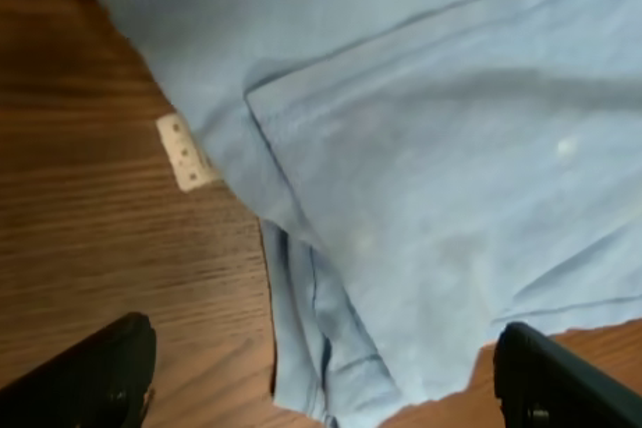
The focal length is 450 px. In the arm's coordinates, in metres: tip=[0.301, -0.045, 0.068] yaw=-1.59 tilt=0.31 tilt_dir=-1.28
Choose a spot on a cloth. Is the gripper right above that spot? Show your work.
Cloth: at (471, 95)
Where the gripper would land: (274, 221)
Offset right in the picture ~ 0.071 m
Offset up in the picture ~ 0.037 m
Picture right, in the arm's axes = (cos(yaw), sin(yaw)) = (cos(-1.59), sin(-1.59)) = (-0.019, -1.000)
Picture up, in the arm's axes = (-sin(yaw), cos(yaw)) = (1.000, -0.019)
Move = offset right * picture right + offset up * picture up = 0.071 * (-0.019, -1.000) + 0.037 * (1.000, -0.019) = (0.036, -0.072) m
New position = tip + move = (0.301, -0.045) + (0.036, -0.072) = (0.337, -0.117) m
Distance to move = sqrt(0.036**2 + (-0.072)**2) = 0.080 m
Lined up (within 0.02 m)? 0.080 >= 0.02, so no
